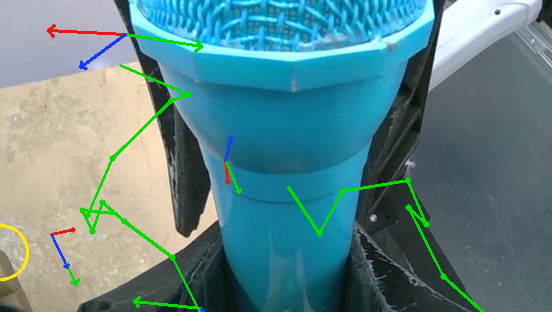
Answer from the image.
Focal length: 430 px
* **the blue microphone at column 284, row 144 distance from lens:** 7.2 cm
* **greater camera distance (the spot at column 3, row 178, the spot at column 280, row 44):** The spot at column 3, row 178
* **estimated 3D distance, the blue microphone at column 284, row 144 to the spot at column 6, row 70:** 66.9 cm
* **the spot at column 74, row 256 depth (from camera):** 48.9 cm
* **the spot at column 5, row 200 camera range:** 51.7 cm
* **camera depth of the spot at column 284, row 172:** 7.8 cm
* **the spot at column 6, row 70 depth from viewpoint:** 61.7 cm
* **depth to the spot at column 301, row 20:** 6.0 cm
